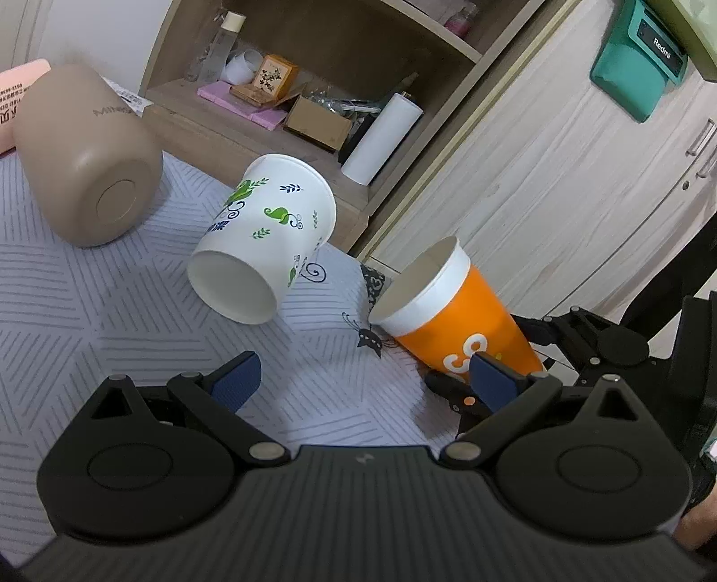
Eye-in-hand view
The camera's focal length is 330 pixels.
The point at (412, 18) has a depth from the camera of 368 millimeters.
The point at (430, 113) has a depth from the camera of 484 millimeters.
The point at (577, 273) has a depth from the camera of 547 millimeters.
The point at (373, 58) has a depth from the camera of 625 millimeters.
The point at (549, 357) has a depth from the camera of 723 millimeters.
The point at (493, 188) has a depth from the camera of 461 millimeters.
